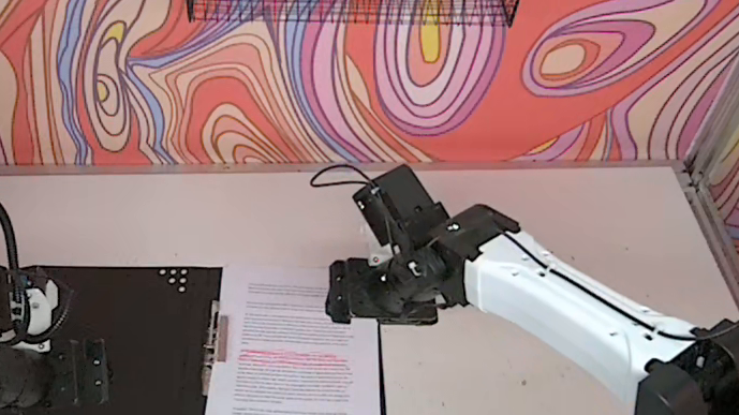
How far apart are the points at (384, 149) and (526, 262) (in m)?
0.659
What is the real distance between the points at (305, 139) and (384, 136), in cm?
12.7
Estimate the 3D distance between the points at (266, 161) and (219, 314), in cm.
33.0
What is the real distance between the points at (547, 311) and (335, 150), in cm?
70.5
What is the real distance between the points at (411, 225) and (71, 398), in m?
0.373
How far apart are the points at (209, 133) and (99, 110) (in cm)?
17.1
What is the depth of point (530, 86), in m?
1.186
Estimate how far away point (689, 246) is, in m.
1.156
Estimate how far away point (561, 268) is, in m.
0.620
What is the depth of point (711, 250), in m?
1.150
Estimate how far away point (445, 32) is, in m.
1.117
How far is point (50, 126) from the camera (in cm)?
121.2
